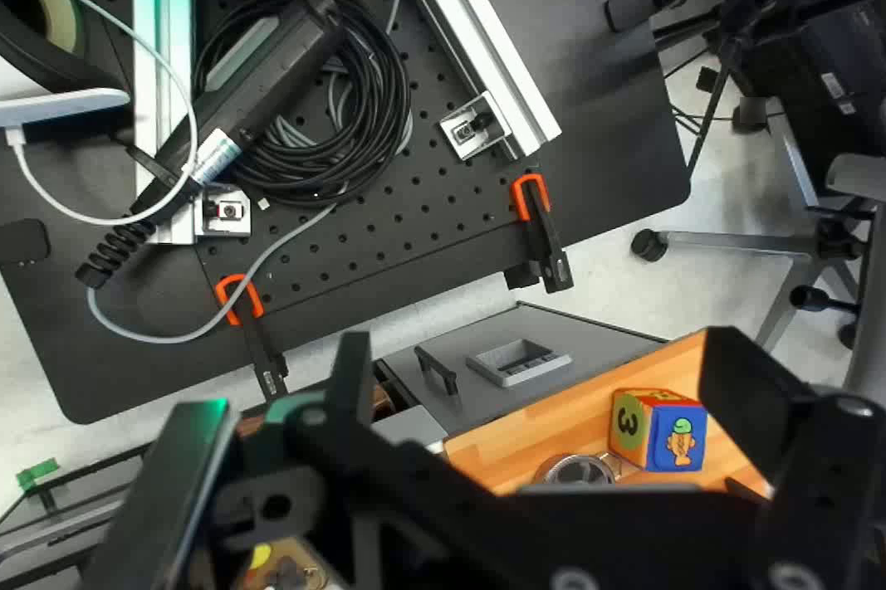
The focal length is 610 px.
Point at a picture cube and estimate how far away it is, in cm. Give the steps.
Pixel: (658, 429)
Edge pixels: (609, 428), (706, 433)
Span in pixels = √((706 - 609)² + (433 - 428)²) = 97 px
True span ≈ 10.5 cm
Distance from the camera = focal length × true span / span in pixels = 610 × 10.5 / 97 = 66.0 cm
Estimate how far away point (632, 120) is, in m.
0.598
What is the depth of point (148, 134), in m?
0.459
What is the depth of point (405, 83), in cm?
49.9
